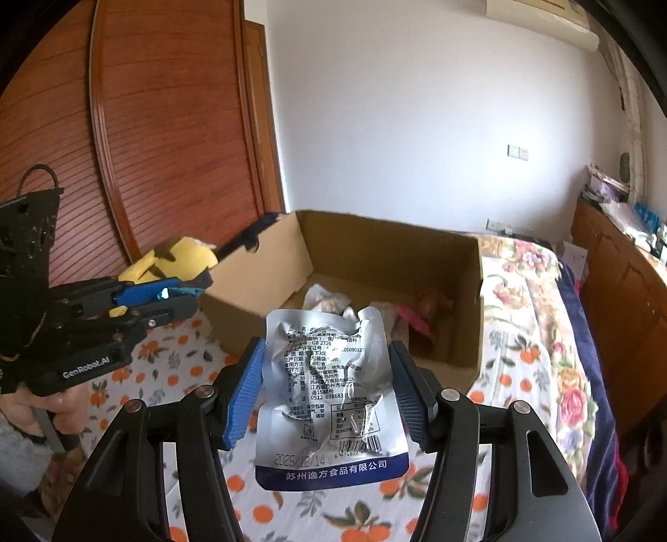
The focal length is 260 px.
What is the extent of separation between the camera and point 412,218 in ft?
6.434

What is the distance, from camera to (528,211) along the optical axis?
1452 mm

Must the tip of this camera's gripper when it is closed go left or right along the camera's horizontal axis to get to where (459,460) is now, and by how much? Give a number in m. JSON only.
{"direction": "right", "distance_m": 0.032}

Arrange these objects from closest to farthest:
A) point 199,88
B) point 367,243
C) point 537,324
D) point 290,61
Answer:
point 367,243
point 537,324
point 199,88
point 290,61

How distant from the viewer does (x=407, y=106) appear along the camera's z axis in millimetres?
1479

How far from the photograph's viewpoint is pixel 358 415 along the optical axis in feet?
0.302

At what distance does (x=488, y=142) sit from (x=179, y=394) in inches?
80.20

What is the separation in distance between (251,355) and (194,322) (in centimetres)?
36.0

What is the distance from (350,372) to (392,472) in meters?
0.048

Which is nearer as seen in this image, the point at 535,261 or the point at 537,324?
the point at 537,324

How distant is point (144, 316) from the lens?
0.447 feet

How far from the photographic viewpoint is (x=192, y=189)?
847 millimetres

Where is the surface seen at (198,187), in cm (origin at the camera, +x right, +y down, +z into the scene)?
(-50.1, -34.5, 87.3)

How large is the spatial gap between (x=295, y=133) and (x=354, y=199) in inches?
30.78

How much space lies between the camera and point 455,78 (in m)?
1.204

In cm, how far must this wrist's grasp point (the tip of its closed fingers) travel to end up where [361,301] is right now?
28.8

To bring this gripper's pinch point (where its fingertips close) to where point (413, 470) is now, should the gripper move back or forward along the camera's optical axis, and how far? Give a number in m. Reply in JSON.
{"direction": "forward", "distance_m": 0.063}

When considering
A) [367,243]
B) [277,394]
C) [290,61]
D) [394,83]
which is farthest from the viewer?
[290,61]

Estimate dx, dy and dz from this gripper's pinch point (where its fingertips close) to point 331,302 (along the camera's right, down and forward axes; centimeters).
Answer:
(0.6, 0.4, 26.0)

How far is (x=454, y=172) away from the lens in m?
1.602

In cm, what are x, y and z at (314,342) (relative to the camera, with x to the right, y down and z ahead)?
(-0.5, 2.9, 10.8)

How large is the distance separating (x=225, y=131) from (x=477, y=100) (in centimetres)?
161.4

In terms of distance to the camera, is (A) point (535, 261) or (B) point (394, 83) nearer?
(A) point (535, 261)

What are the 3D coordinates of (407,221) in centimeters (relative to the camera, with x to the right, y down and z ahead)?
(65.3, -44.6, 198.2)

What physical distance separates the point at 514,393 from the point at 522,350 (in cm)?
8.2

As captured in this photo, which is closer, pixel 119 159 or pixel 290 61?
pixel 119 159

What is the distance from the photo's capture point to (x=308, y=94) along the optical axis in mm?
1701
